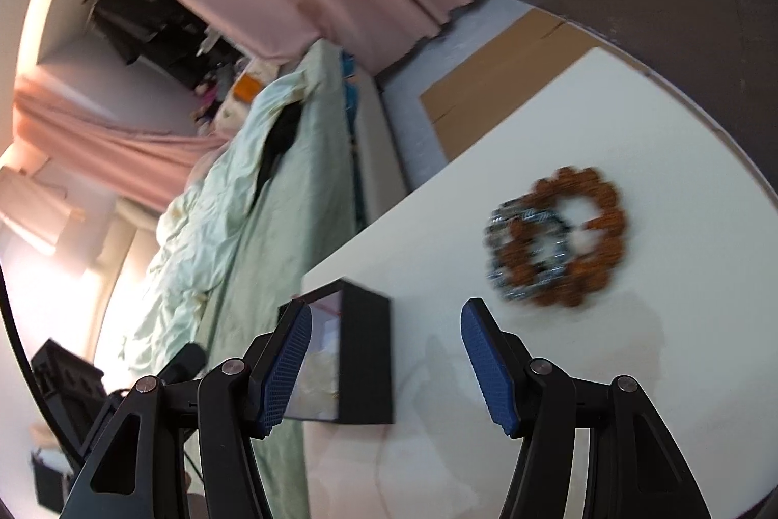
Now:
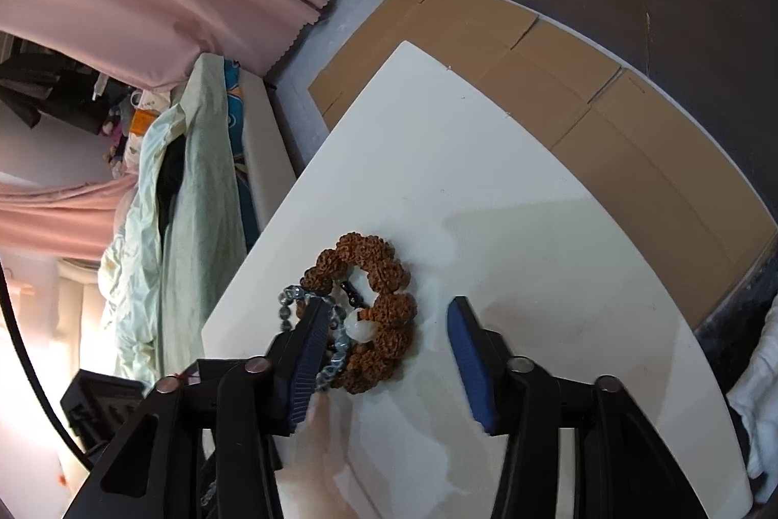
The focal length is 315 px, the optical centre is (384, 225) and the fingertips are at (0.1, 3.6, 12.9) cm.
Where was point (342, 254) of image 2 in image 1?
[563, 182]
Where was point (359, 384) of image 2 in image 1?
[581, 296]
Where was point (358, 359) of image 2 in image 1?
[584, 266]
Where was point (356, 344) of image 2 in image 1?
[577, 255]
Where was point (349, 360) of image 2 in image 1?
[572, 267]
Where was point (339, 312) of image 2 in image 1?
[563, 227]
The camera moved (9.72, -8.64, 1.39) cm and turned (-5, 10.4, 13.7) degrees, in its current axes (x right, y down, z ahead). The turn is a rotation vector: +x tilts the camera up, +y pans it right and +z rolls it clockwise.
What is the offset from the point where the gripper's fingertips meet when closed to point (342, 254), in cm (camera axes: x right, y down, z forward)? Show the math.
Match in image 1: (563, 182)
Lens distortion: too large to triangulate
Depth by eye ≈ 17.9 cm
Right of the camera = (x − centre x) × depth / focal length = (342 − 384) × 17.9 / 315 = -2.4 cm
Down from the camera = (y − centre y) × depth / focal length = (254 − 225) × 17.9 / 315 = 1.6 cm
From the fingertips = (right, down, depth) − fingertips = (-2.4, 1.6, 17.9) − (0.1, 3.6, 12.9) = (-2.5, -2.0, 5.0) cm
Between the fingers? no
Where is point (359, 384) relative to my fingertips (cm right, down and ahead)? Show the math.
Match in image 1: (581, 296)
Lens distortion: too large to triangulate
Depth by eye ≈ 15.6 cm
Right of the camera ≈ -1.3 cm
Down from the camera ≈ 8.7 cm
From the fingertips = (right, down, depth) − fingertips = (-1.3, 8.7, 15.6) − (0.1, 3.6, 12.9) = (-1.4, 5.1, 2.7) cm
Between the fingers? no
